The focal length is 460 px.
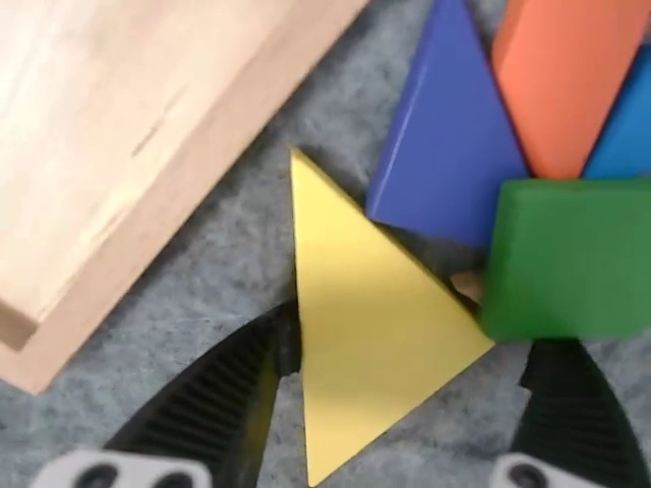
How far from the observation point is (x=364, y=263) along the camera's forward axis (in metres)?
0.104

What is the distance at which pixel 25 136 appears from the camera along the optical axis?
0.097m

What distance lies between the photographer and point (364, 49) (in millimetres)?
95

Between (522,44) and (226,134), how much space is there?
0.195 ft

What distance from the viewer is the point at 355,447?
0.127m

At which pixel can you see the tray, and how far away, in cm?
(133, 133), 9.8 cm

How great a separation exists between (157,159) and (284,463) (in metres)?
0.096

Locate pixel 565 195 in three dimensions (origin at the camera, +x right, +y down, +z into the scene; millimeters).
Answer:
(44, -9, 89)

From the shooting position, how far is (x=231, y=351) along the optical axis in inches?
3.98

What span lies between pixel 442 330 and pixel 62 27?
10.4 centimetres

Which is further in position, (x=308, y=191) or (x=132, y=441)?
(x=308, y=191)

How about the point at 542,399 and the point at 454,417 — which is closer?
the point at 542,399

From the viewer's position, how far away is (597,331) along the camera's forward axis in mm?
103

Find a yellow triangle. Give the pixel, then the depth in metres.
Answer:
(361, 325), 0.111 metres

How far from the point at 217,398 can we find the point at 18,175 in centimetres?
6.5

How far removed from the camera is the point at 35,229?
0.105 meters

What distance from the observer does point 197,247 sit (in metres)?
0.110

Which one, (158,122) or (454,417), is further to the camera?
(454,417)

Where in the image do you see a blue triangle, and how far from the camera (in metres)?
[448, 142], 0.094 metres

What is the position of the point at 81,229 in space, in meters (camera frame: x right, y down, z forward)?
(-0.058, -0.003, 0.105)
